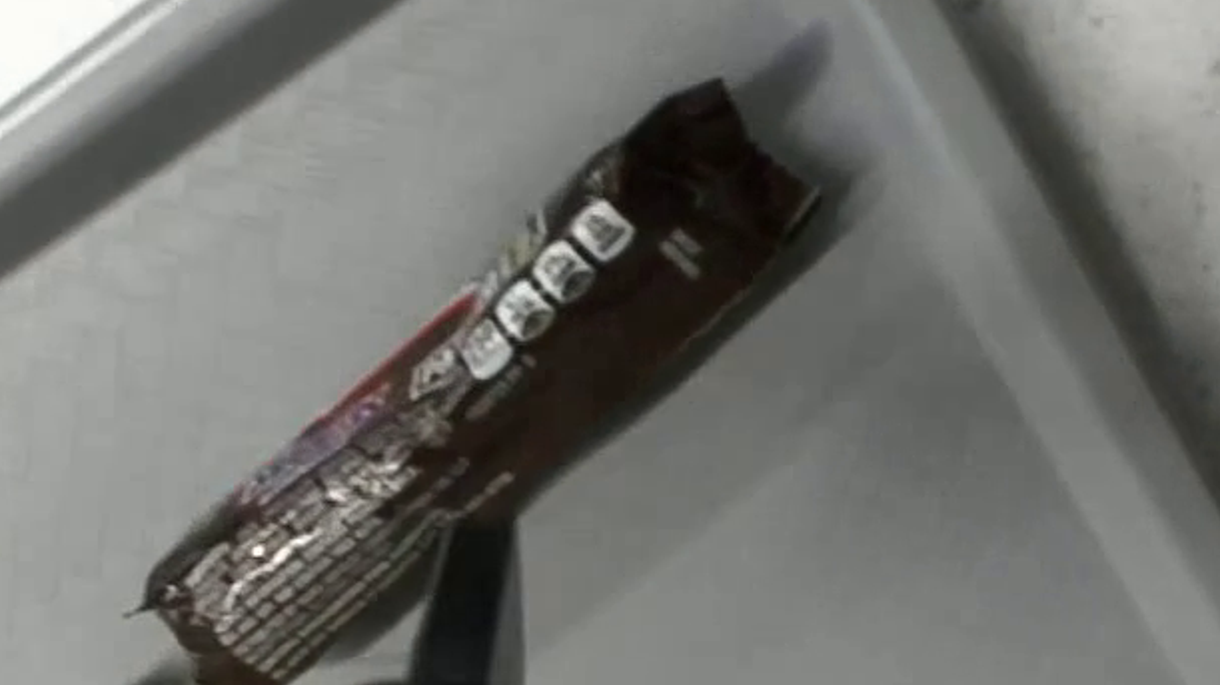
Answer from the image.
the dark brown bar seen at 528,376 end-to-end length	0.132 metres
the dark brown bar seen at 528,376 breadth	0.034 metres
